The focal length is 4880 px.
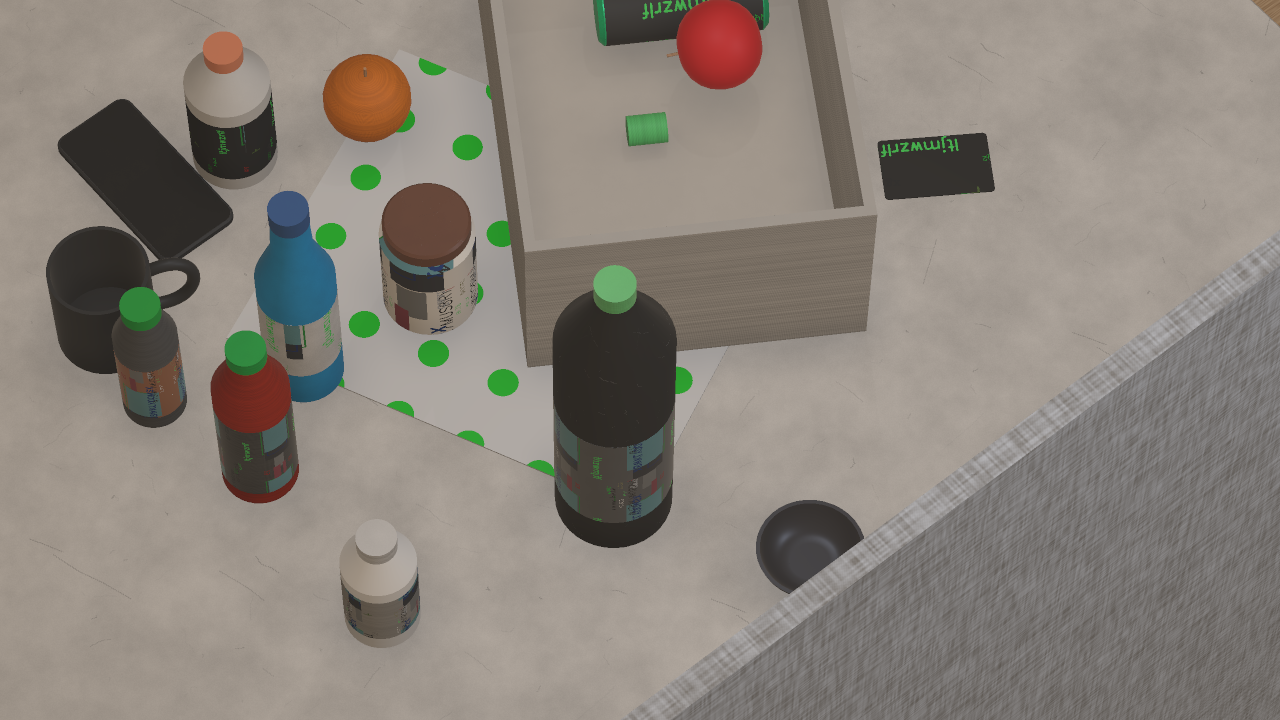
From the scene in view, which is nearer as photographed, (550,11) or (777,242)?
(777,242)

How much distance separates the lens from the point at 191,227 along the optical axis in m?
3.752

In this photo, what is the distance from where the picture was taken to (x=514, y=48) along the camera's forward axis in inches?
151.20

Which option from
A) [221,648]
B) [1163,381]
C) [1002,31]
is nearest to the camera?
[1163,381]

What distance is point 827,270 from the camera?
11.916 ft

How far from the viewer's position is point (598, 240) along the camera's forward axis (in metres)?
3.558

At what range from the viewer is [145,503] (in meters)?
3.642

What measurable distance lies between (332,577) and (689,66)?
0.494m

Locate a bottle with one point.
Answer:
(254, 421)

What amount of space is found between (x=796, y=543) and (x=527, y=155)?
395mm

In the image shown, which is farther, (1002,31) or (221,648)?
(1002,31)

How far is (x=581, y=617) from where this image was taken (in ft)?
11.802

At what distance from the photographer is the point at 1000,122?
3.815m

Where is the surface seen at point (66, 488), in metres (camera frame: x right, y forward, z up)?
(-0.429, 3.647, -0.096)

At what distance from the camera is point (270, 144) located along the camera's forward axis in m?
3.758

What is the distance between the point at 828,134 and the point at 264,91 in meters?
0.434

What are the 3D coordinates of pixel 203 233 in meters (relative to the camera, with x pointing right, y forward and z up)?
(-0.335, 3.749, 0.097)

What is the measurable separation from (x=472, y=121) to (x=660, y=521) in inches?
15.22
